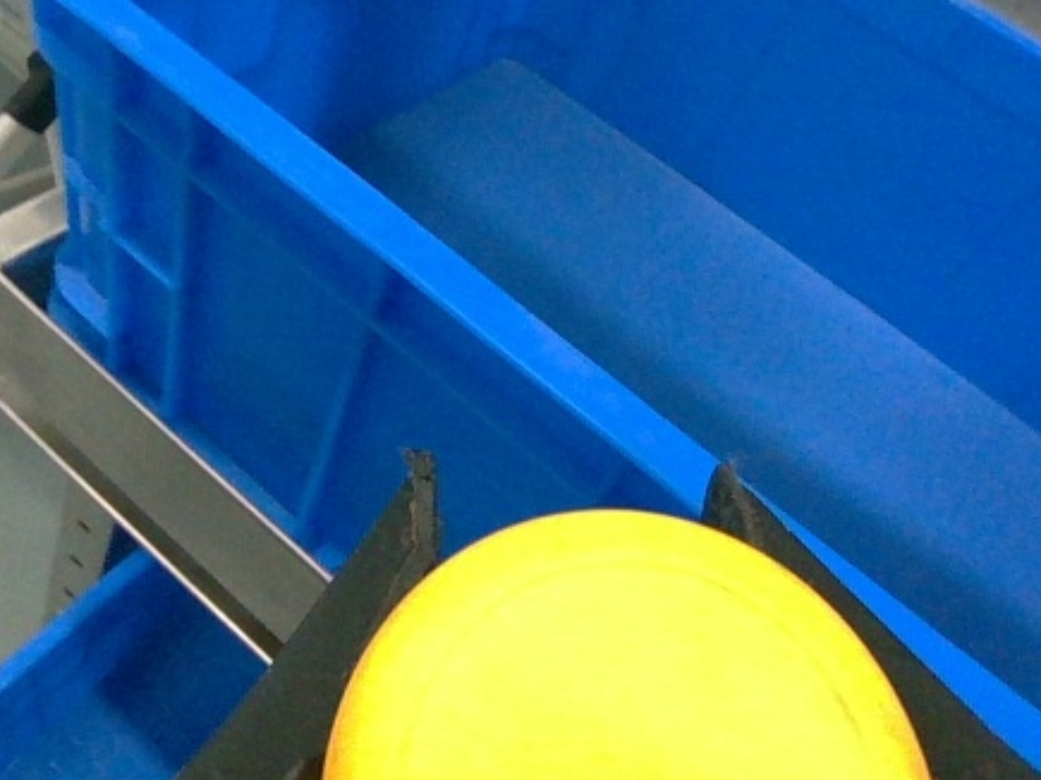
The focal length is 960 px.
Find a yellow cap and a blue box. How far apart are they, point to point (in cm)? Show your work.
Yellow cap: pixel (597, 675), depth ~ 6.1 cm
Blue box: pixel (510, 142), depth ~ 51.0 cm
Offset in the image plane ~ 10.2 cm
Depth offset = 51.0 - 6.1 = 44.9 cm
Straight-line distance = sqrt(offset in the image plane**2 + depth offset**2) = sqrt(10.2**2 + 44.9**2) = 46.0 cm
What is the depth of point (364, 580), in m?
0.08
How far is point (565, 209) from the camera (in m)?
0.49
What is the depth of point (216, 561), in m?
0.35
